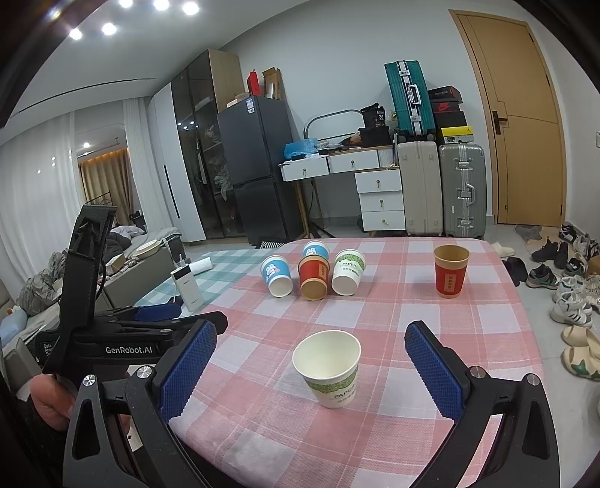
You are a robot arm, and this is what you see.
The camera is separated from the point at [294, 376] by 31.2 cm.
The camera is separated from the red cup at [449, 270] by 35.8 cm.
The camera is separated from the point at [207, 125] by 212.7 cm.
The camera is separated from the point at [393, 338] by 33.7 cm.
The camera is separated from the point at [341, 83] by 175.8 cm.
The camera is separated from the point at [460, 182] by 133.4 cm.
